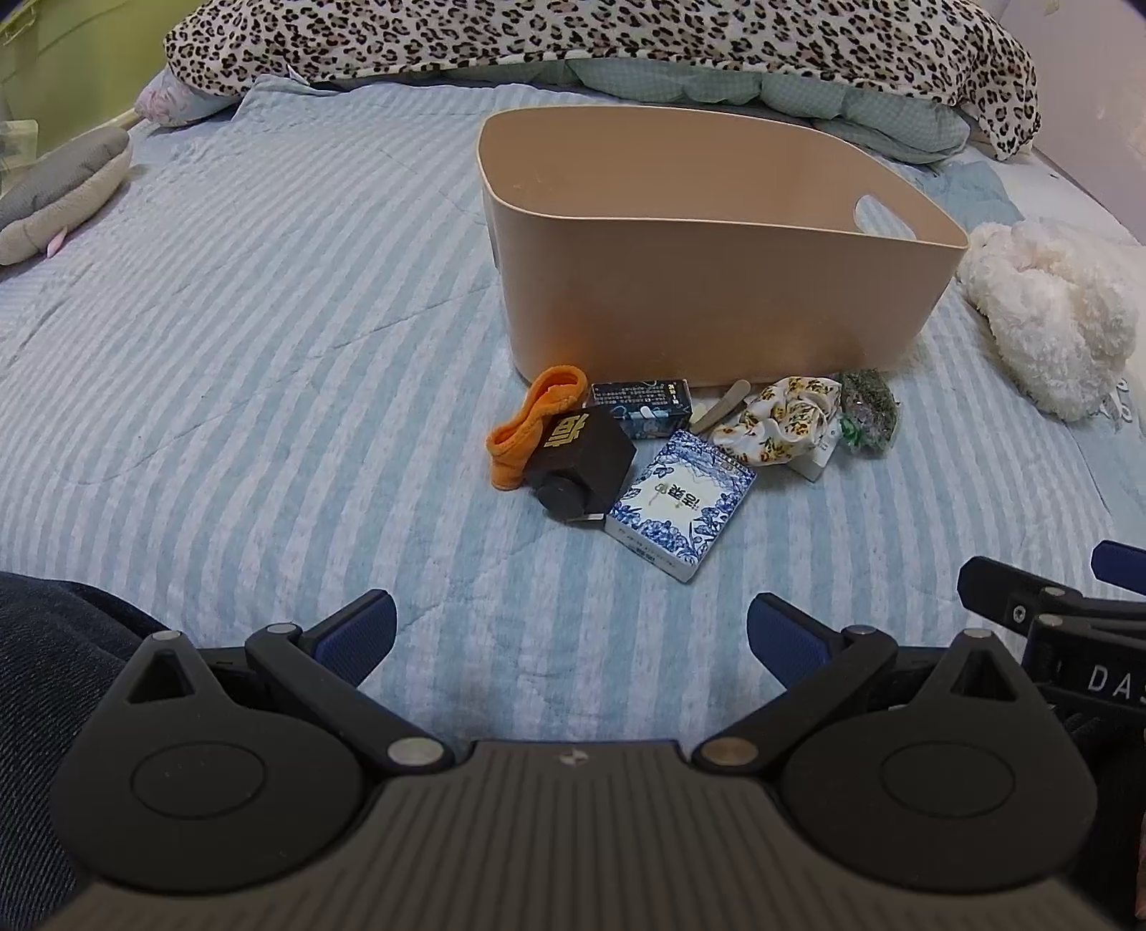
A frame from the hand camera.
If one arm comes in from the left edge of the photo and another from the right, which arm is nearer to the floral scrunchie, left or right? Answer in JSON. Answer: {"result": "right"}
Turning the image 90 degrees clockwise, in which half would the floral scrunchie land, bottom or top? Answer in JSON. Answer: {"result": "bottom"}
